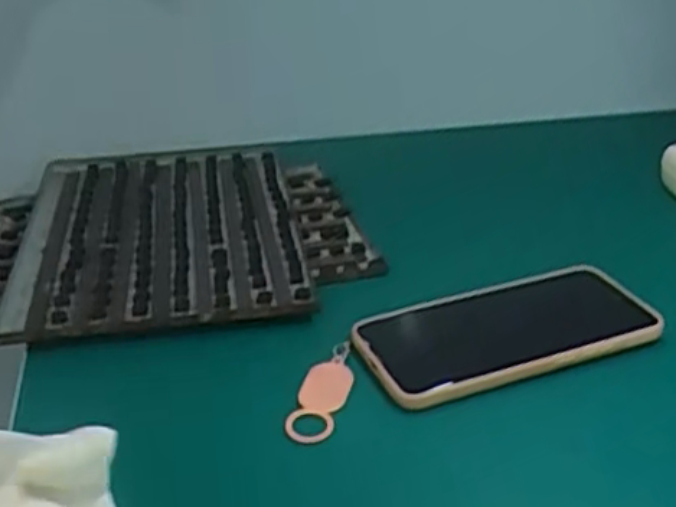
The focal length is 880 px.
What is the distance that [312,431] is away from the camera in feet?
1.392

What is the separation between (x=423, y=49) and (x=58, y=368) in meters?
0.429

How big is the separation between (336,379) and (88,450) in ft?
0.703

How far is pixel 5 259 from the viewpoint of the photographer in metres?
0.559

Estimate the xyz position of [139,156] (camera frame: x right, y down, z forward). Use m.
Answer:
(-0.158, -0.077, 0.707)

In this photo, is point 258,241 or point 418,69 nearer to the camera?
point 258,241

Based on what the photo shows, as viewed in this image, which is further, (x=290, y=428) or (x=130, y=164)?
(x=130, y=164)

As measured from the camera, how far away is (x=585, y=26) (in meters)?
0.984

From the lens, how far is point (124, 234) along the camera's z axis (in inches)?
22.55

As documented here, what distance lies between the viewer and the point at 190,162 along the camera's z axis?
68.8 cm

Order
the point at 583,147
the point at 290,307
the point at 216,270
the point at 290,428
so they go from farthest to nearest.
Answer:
the point at 583,147
the point at 216,270
the point at 290,307
the point at 290,428

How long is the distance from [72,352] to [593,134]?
517mm

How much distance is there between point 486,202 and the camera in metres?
0.664

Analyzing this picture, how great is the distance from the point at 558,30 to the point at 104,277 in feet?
2.031

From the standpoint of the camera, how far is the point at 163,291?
0.526 meters

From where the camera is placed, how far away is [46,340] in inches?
18.80

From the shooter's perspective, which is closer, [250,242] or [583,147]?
[250,242]

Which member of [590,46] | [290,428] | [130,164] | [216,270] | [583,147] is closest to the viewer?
[290,428]

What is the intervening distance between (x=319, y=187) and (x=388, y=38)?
131 mm

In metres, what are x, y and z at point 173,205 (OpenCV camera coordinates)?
(-0.108, -0.032, 0.582)

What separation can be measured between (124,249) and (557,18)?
588 millimetres

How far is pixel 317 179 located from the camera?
2.209ft

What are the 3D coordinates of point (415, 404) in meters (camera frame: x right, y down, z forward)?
(0.038, 0.074, 0.435)
